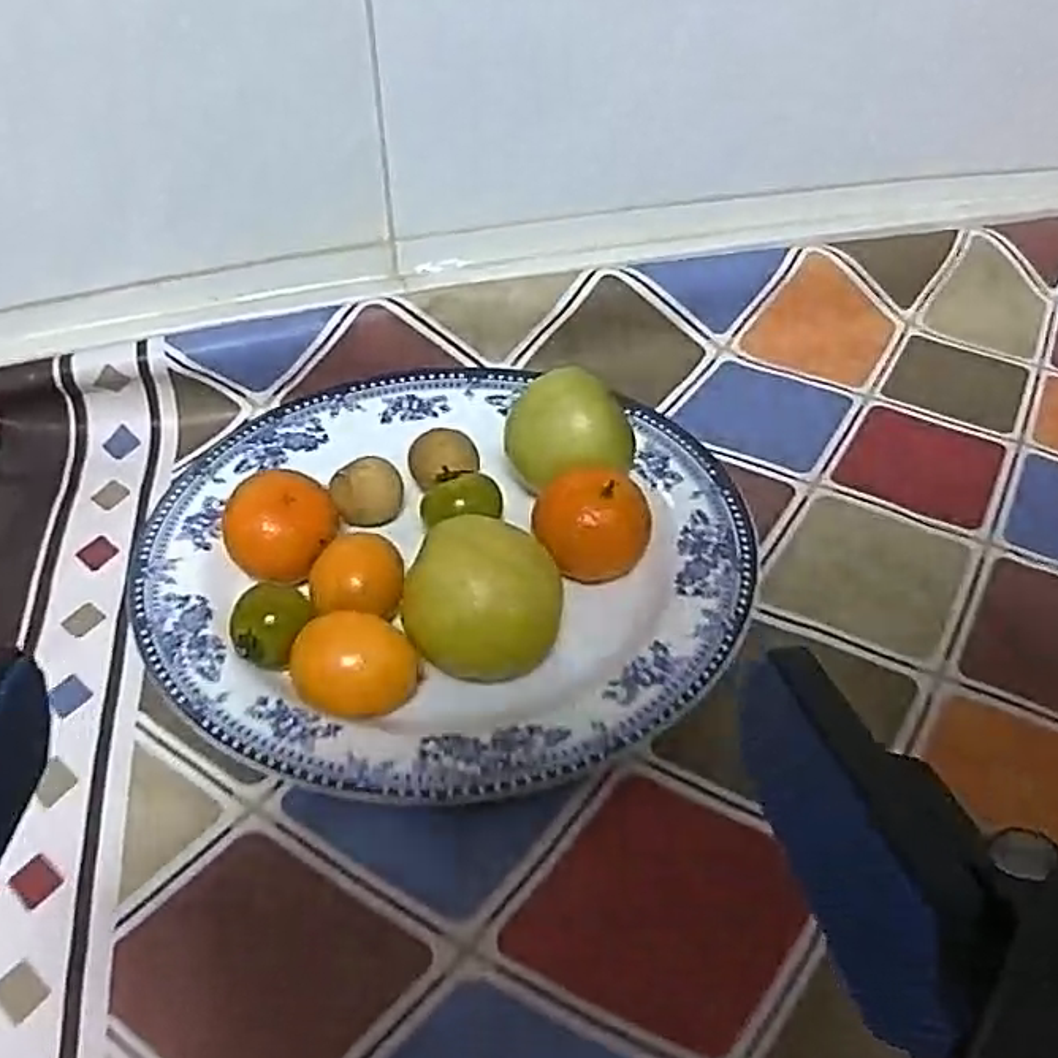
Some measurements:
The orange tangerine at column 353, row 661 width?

3.8 centimetres

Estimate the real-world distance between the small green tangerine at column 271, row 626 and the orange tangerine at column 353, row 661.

3.3 centimetres

